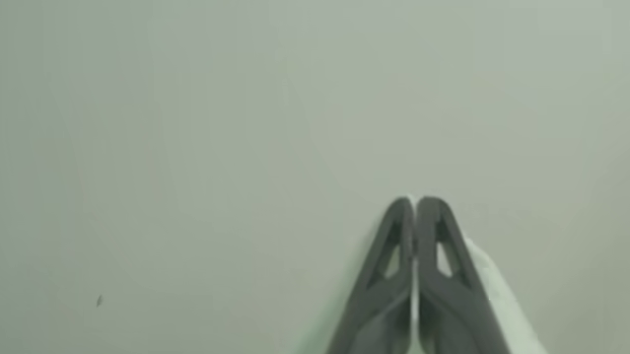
How much distance separates the camera from the spot at (532, 49)?
Answer: around 43.2 cm
The spot at (206, 26) is how far from the camera?
Answer: around 43.2 cm
What's the range from the camera to the pale wall @ (164, 67)?
Answer: around 43.5 cm
Estimate how far from the lens the spot at (102, 231) is.
Answer: around 44.5 cm
Could you work out the distance between the spot at (115, 122) and the pale wall @ (164, 67)?
Answer: around 6.1 cm
The spot at (50, 325) is how far from the camera?
Answer: around 44.4 cm
How far into the scene is the spot at (590, 12), counting from the camera?
Answer: around 43.6 cm
What's the range from the camera to the spot at (115, 122)?
Answer: around 43.7 cm
